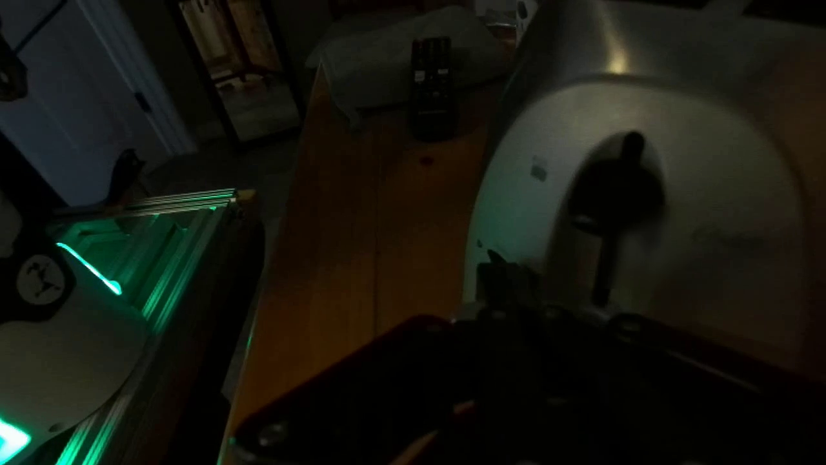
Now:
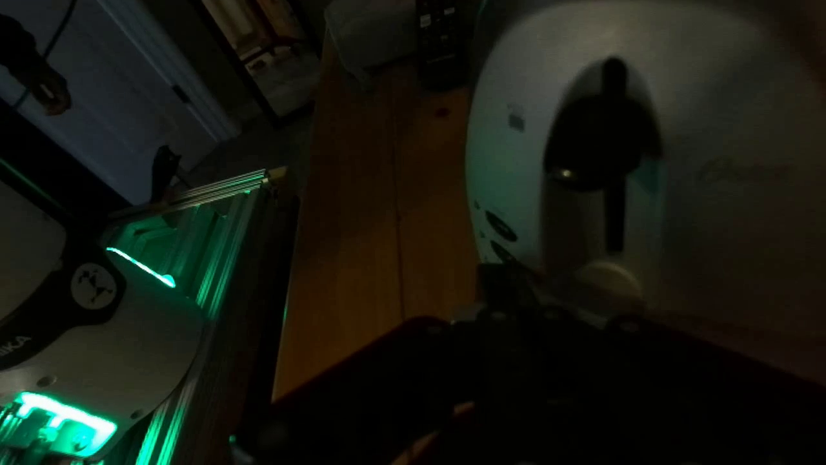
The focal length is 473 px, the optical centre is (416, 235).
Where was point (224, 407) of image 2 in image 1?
[156, 428]
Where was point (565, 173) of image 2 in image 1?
[584, 218]
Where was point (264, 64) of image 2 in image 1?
[232, 88]
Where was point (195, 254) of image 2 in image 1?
[146, 264]
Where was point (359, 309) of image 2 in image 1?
[331, 334]
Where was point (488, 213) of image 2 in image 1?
[490, 252]
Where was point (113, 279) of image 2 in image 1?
[62, 276]
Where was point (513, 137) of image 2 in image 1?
[534, 185]
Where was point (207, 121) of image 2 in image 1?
[165, 133]
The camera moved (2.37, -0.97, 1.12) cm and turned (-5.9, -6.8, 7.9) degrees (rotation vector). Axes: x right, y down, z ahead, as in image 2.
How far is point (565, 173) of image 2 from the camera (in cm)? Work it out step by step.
In image 1: (584, 218)
Lens distortion: small
With the camera's turn undone = (584, 218) rotated by (5.9, 6.8, -7.9) degrees = (645, 138)
Parallax in x = 645 − 565 = 80 px
Pixels from centre = 645 − 416 = 229 px
Depth = (focal length × move right − pixels from centre × move ahead) / parallax = (473 × 2.37 − 229 × 1.12) / 80 = (1121.01 − 256.48) / 80 = 864.53 / 80 = 10.8 cm
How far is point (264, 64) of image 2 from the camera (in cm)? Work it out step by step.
In image 1: (232, 88)
Lens distortion: small
With the camera's turn undone = (232, 88) rotated by (5.9, 6.8, -7.9) degrees = (267, 63)
Parallax in x = 267 − 264 = 3 px, too small to triangulate
Depth by eye ≈ 263.0 cm
